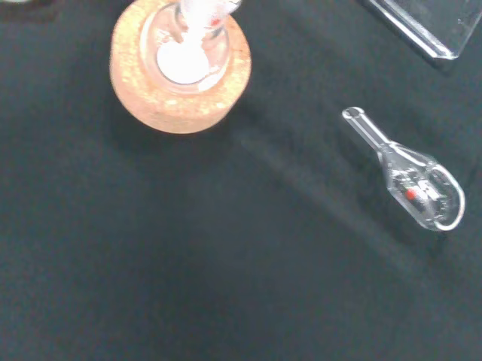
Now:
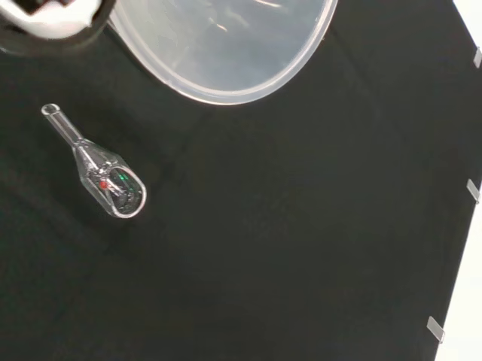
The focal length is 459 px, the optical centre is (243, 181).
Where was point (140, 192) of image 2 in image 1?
[457, 197]
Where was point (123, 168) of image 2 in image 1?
[439, 169]
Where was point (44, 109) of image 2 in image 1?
[344, 113]
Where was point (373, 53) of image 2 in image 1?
out of view
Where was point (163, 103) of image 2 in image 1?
[456, 93]
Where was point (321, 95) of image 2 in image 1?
out of view
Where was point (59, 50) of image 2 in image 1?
[346, 51]
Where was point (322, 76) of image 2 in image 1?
out of view
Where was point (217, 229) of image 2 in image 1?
out of view
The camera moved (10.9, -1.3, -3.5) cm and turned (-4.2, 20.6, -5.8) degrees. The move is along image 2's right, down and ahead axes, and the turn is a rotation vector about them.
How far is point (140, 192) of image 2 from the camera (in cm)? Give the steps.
Same point in image 1: (457, 197)
Lens distortion: small
With the camera's turn undone = (457, 197) rotated by (4.2, -20.6, 5.8) degrees = (278, 175)
Shift in x = 278 - 140 = 138 px
Pixels from centre = 278 - 243 = 35 px
Depth = (focal length · move right - pixels from centre · move ahead) / shift = (459 · 10.9 - 35 · (-3.5)) / 138 = (5003.1 - (-122.5)) / 138 = 5125.6 / 138 = 37.1 cm
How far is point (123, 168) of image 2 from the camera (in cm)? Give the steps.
Same point in image 1: (439, 169)
Lens distortion: small
With the camera's turn undone = (439, 169) rotated by (4.2, -20.6, 5.8) degrees = (266, 148)
Shift in x = 266 - 123 = 143 px
Pixels from centre = 266 - 243 = 23 px
Depth = (focal length · move right - pixels from centre · move ahead) / shift = (459 · 10.9 - 23 · (-3.5)) / 143 = (5003.1 - (-80.5)) / 143 = 5083.6 / 143 = 35.5 cm
